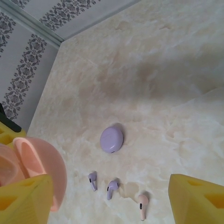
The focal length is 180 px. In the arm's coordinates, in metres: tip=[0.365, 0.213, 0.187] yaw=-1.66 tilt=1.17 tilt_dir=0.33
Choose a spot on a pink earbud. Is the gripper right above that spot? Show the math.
Pink earbud: pixel (143, 204)
Spot straight below the gripper: (220, 203)
Error right in the picture ≈ -0.098 m
Error up in the picture ≈ 0.005 m
Picture right, in the arm's axes = (cos(yaw), sin(yaw)) = (cos(-1.66), sin(-1.66)) = (-0.089, -0.996)
Picture up, in the arm's axes = (-sin(yaw), cos(yaw)) = (0.996, -0.089)
Move = error right × picture right + error up × picture up = -0.098 × (-0.089, -0.996) + 0.005 × (0.996, -0.089) = (0.014, 0.097) m
Target = tip + move = (0.365, 0.213) + (0.014, 0.097) = (0.379, 0.310) m
Length of the move = √(0.014² + 0.097²) = 0.098 m
Lined up (within 0.02 m)? 0.098 ≥ 0.02, so no
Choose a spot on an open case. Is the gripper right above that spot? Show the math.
Open case: pixel (3, 168)
Spot straight below the gripper: (220, 203)
Error right in the picture ≈ -0.040 m
Error up in the picture ≈ 0.007 m
Picture right, in the arm's axes = (cos(yaw), sin(yaw)) = (cos(-1.66), sin(-1.66)) = (-0.089, -0.996)
Picture up, in the arm's axes = (-sin(yaw), cos(yaw)) = (0.996, -0.089)
Move = error right × picture right + error up × picture up = -0.040 × (-0.089, -0.996) + 0.007 × (0.996, -0.089) = (0.011, 0.039) m
Target = tip + move = (0.365, 0.213) + (0.011, 0.039) = (0.376, 0.252) m
Length of the move = √(0.011² + 0.039²) = 0.041 m
Lined up (within 0.02 m)? 0.041 ≥ 0.02, so no
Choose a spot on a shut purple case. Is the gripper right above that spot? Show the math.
Shut purple case: pixel (111, 139)
Spot straight below the gripper: (220, 203)
Error right in the picture ≈ -0.142 m
Error up in the picture ≈ 0.113 m
Picture right, in the arm's axes = (cos(yaw), sin(yaw)) = (cos(-1.66), sin(-1.66)) = (-0.089, -0.996)
Picture up, in the arm's axes = (-sin(yaw), cos(yaw)) = (0.996, -0.089)
Move = error right × picture right + error up × picture up = -0.142 × (-0.089, -0.996) + 0.113 × (0.996, -0.089) = (0.125, 0.131) m
Target = tip + move = (0.365, 0.213) + (0.125, 0.131) = (0.490, 0.344) m
Length of the move = √(0.125² + 0.131²) = 0.181 m
Lined up (within 0.02 m)? 0.181 ≥ 0.02, so no
